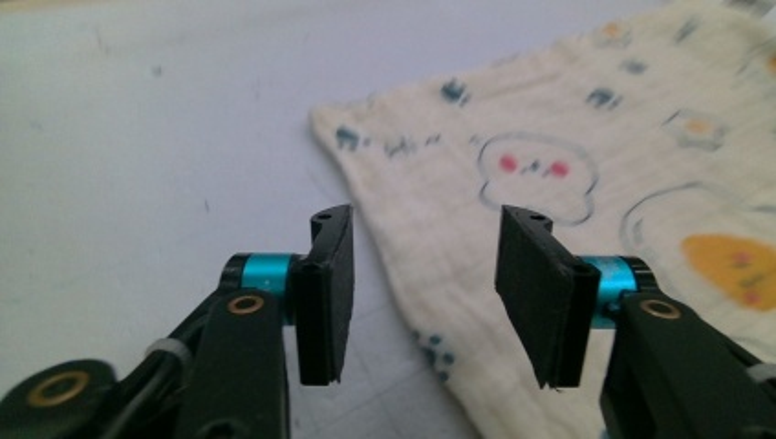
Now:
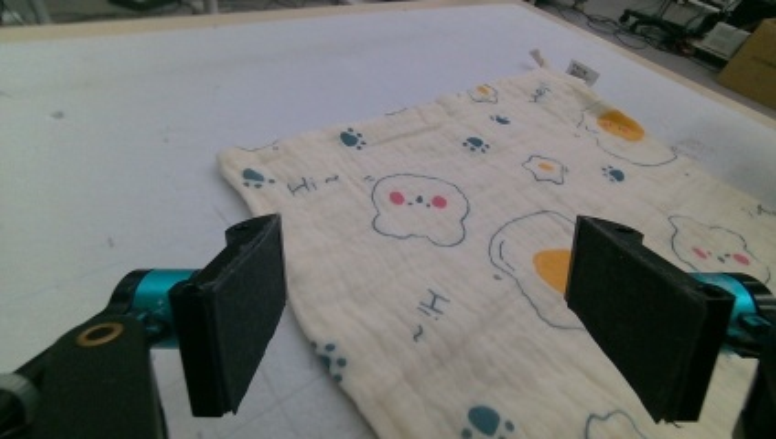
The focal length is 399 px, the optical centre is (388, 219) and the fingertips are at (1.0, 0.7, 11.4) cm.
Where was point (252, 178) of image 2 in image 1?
[347, 136]
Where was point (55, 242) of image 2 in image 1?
[157, 204]
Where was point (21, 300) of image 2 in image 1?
[130, 263]
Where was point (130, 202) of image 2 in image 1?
[225, 163]
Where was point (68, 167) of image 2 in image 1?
[167, 126]
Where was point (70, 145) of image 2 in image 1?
[168, 103]
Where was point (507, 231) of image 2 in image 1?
[645, 208]
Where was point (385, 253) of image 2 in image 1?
[495, 229]
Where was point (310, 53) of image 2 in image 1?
out of view
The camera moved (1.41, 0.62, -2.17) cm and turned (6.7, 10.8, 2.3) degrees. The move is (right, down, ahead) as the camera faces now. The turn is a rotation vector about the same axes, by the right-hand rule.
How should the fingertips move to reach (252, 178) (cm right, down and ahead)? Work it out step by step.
Match in image 1: (347, 136)
Lens distortion: small
With the camera's turn undone = (347, 136) rotated by (-6.7, -10.8, -2.3) degrees = (267, 185)
Parallax in x = 267 − 252 = 15 px
Pixels from centre = 267 − 388 = -121 px
Depth = (focal length × move right − pixels from centre × move ahead) ÷ parallax = (399 × 1.41 − (-121) × (-2.17)) ÷ 15 = (562.59 − 262.57) ÷ 15 = 300.02 ÷ 15 = 20.0 cm
Right of the camera = (x − centre x) × depth ÷ focal length = (252 − 388) × 20.0 ÷ 399 = -6.8 cm
Down from the camera = (y − centre y) × depth ÷ focal length = (178 − 219) × 20.0 ÷ 399 = -2.1 cm
From the fingertips = (right, down, depth) − fingertips = (-6.8, -2.1, 20.0) − (1.0, 0.7, 11.4) = (-7.8, -2.8, 8.6) cm
Between the fingers? no
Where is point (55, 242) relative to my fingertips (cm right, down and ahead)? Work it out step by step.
Match in image 1: (157, 204)
Lens distortion: small
With the camera's turn undone = (157, 204) rotated by (-6.7, -10.8, -2.3) degrees = (42, 264)
Parallax in y = 264 − 242 = 22 px
Pixels from centre = 264 − 219 = 45 px
Depth = (focal length × move down − pixels from centre × move ahead) ÷ parallax = (399 × 0.62 − 45 × (-2.17)) ÷ 22 = (247.38 − (-97.65)) ÷ 22 = 345.03 ÷ 22 = 15.7 cm
Right of the camera ≈ -13.3 cm
Down from the camera ≈ 0.9 cm
From the fingertips = (right, down, depth) − fingertips = (-13.3, 0.9, 15.7) − (1.0, 0.7, 11.4) = (-14.3, 0.2, 4.3) cm
Between the fingers? no
